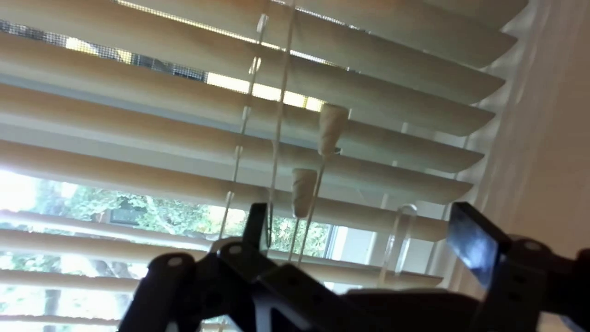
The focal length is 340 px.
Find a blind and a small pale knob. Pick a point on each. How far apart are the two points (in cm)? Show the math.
Blind: pixel (380, 56), depth ≈ 16.7 cm
Small pale knob: pixel (304, 175), depth ≈ 17.5 cm
Gap across the image ≈ 7.0 cm
Depth gap = 17.5 − 16.7 = 0.8 cm
Total distance = √(gap across the image² + depth gap²) = √(7.0² + 0.8²) = 7.0 cm
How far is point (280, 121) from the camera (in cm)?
16.5
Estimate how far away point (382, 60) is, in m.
0.168
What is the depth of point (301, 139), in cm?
17.1
